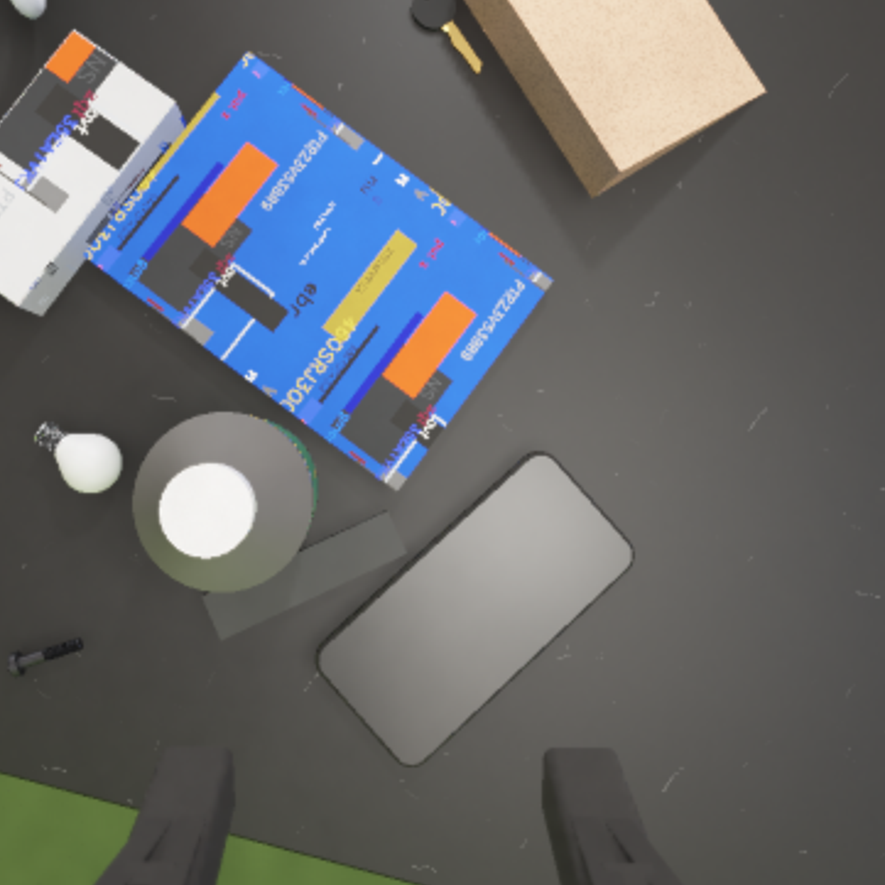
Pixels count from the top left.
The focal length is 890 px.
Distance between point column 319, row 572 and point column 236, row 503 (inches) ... 5.7 in
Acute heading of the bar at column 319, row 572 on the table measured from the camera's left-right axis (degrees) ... 25°
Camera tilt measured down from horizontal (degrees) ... 83°
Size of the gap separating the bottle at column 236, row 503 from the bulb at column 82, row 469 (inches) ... 1.0 in
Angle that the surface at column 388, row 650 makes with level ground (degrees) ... 0°
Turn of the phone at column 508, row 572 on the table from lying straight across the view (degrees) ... 42°
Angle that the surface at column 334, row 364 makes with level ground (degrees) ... 0°
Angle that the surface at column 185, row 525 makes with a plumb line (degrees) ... 90°
